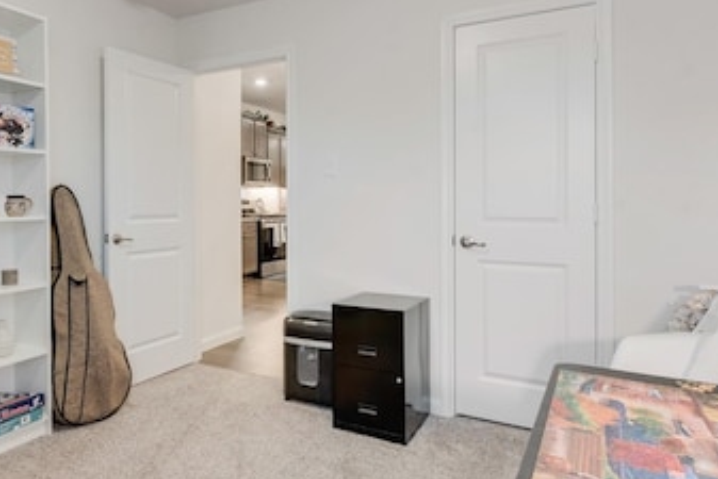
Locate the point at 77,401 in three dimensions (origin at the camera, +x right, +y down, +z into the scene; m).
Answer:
(-1.40, 0.80, 2.71)

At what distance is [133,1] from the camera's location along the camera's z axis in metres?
3.43

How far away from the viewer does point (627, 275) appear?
9.69ft

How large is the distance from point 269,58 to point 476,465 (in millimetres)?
2531

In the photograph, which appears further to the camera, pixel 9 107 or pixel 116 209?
pixel 116 209

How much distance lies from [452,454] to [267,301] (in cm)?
370

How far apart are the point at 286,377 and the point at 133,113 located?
180cm

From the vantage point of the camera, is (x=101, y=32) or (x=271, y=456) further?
(x=101, y=32)

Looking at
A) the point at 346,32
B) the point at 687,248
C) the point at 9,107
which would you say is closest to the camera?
the point at 9,107

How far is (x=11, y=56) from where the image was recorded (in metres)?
2.49

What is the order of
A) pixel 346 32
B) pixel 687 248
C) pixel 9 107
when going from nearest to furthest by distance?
pixel 9 107, pixel 687 248, pixel 346 32

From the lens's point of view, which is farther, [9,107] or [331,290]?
[331,290]

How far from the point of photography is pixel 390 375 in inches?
113

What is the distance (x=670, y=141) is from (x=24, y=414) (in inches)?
125

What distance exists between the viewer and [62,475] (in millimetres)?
2258

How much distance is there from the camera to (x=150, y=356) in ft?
11.4

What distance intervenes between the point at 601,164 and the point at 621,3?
2.42 ft

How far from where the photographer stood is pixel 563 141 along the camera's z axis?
3.00 metres

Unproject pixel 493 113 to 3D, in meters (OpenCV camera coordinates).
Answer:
(0.64, -0.65, 3.11)

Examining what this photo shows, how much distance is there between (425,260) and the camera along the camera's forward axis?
330 centimetres

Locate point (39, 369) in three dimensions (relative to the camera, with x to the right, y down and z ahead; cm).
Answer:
(-159, 65, 267)

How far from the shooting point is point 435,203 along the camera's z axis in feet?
10.6

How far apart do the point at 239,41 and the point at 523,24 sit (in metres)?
1.73
